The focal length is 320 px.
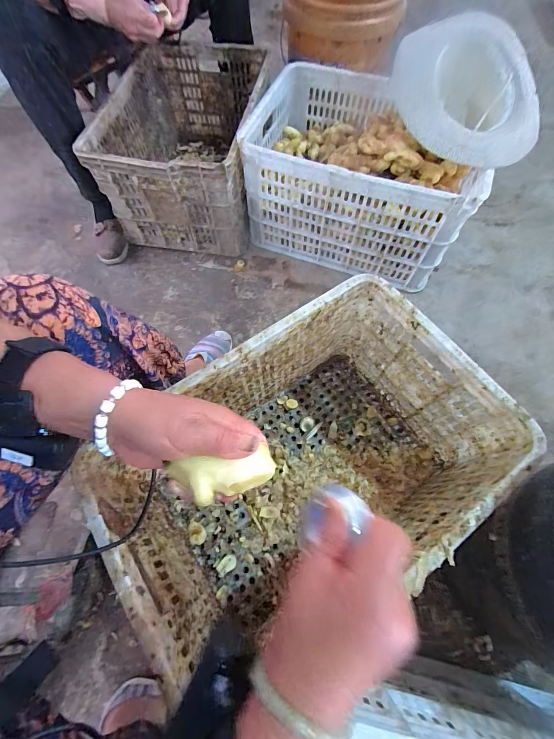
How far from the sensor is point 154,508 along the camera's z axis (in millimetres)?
549

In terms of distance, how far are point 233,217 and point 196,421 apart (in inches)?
26.34

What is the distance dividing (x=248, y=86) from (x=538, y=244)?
96.0 centimetres

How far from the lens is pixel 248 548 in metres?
0.604

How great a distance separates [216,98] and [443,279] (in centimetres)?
86.1

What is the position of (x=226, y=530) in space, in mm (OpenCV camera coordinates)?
(-97, 306, 619)

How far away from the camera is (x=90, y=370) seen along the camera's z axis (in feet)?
0.841

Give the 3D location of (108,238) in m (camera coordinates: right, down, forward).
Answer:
(-0.464, -0.361, 0.871)

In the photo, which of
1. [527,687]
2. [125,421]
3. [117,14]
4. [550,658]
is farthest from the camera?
[117,14]

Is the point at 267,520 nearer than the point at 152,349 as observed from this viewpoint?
No

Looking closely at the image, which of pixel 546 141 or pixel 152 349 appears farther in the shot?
pixel 546 141

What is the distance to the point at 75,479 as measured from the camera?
394mm

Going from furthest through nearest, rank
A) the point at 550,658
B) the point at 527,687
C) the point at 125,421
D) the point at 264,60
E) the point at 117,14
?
the point at 264,60 → the point at 117,14 → the point at 527,687 → the point at 550,658 → the point at 125,421

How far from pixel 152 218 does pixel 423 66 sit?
0.703 meters

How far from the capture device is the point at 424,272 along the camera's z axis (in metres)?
0.801

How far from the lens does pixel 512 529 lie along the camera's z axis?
0.410m

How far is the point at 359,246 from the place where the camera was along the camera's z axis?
2.584 ft

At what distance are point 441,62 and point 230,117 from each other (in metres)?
0.623

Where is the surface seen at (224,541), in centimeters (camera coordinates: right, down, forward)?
(-9.9, 32.3, 61.1)

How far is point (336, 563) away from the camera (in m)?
0.201

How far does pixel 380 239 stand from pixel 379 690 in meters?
0.788

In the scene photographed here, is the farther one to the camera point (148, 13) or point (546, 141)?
point (546, 141)

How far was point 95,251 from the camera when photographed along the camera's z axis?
88.6 centimetres
